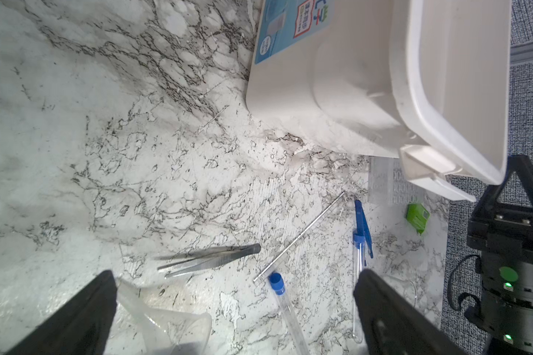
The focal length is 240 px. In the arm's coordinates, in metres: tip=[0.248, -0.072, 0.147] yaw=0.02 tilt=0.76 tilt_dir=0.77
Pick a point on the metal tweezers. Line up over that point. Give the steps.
Metal tweezers: at (211, 258)
Going straight down, the gripper lands at: (137, 212)
Offset right in the image: about 0.067 m
Offset up in the image: about -0.049 m
Image right, in the arm's axes = (cos(yaw), sin(yaw)) = (cos(0.02), sin(0.02)) = (1.000, 0.020)
Image up, in the arm's axes = (-sin(yaw), cos(yaw)) = (-0.020, 1.000)
Move = offset right * image right + offset up * image up = 0.067 * (1.000, 0.020) + (-0.049) * (-0.020, 1.000) = (0.068, -0.048) m
Goal = tip + move = (0.248, -0.072) + (0.068, -0.048) = (0.316, -0.120) m
Distance to move = sqrt(0.068^2 + (-0.048)^2) = 0.083 m
Already lined up (within 0.02 m)? 0.083 >= 0.02, so no
